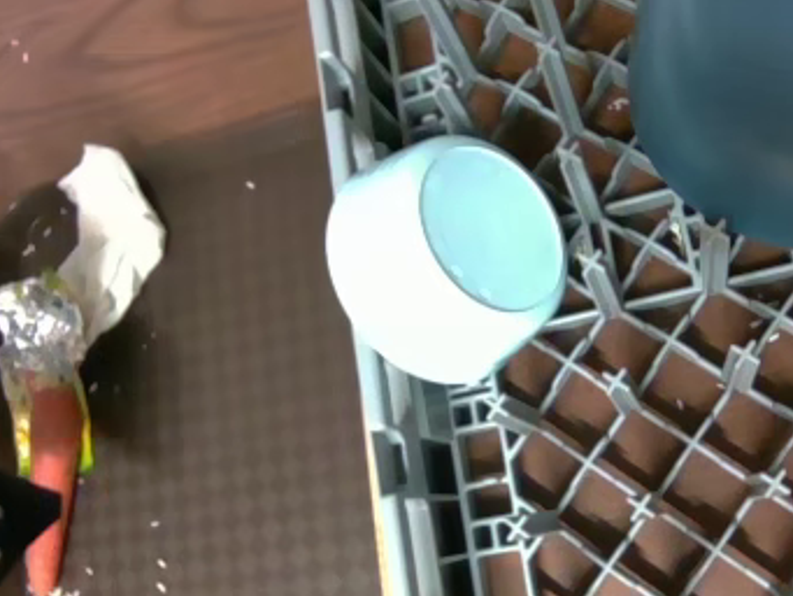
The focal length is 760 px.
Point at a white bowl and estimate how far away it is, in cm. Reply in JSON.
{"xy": [443, 224], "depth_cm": 32.6}
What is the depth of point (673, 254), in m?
0.393
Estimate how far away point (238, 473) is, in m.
0.465
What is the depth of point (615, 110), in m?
0.417
